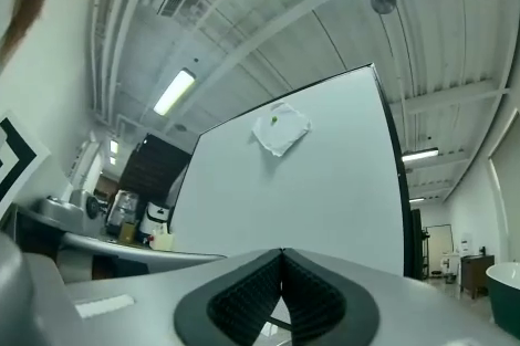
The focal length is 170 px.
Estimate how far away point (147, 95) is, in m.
2.152
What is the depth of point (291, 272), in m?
0.096
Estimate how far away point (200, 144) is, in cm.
103.7
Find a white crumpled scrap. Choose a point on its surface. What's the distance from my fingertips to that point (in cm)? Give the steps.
Where the fingertips would meet: pixel (275, 245), depth ≈ 10.7 cm
White crumpled scrap: pixel (279, 129), depth ≈ 63.6 cm
Forward = object depth − fingertip depth = 63.6 − 10.7 = 52.9 cm
Right of the fingertips ≈ -1.6 cm
Down from the fingertips ≈ -20.2 cm
Total distance = √(forward² + right² + down²) = √(52.9² + (-1.6)² + (-20.2)²) = 56.6 cm
